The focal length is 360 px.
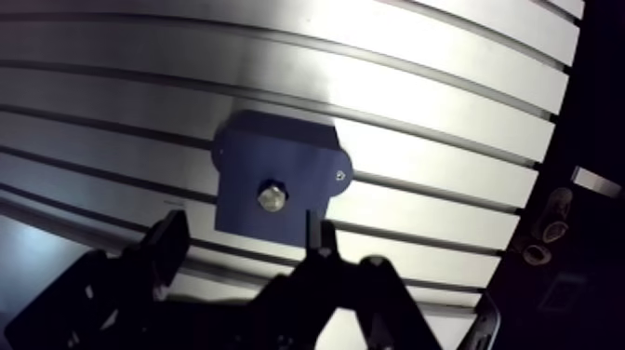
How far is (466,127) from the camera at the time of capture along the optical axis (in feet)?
0.928

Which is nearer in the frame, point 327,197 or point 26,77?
point 327,197

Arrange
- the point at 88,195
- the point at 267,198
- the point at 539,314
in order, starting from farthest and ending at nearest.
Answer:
the point at 539,314 → the point at 88,195 → the point at 267,198

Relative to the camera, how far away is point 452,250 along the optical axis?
33.0 cm

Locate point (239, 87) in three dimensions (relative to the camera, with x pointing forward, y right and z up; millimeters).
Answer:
(281, -57, 80)

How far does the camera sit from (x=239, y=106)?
281mm

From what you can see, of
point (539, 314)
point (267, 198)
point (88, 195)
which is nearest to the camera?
point (267, 198)

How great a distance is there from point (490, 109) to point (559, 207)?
137.2 centimetres

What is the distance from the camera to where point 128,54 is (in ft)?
0.862

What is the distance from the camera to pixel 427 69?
0.273 m

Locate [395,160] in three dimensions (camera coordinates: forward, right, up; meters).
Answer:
(0.295, 0.073, 0.020)

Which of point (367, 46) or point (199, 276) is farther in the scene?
point (199, 276)

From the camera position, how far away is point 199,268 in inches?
13.34

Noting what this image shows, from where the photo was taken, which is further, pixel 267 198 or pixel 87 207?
pixel 87 207

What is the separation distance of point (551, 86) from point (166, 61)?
0.342 m

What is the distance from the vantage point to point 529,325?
1.623m

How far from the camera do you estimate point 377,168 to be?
0.298m

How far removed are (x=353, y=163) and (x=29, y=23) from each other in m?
0.350

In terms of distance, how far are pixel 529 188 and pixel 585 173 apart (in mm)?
1438

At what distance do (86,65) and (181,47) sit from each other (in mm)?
105

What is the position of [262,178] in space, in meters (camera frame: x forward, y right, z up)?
(0.228, -0.029, 0.004)

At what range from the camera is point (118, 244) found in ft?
1.103

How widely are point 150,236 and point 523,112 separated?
12.08 inches
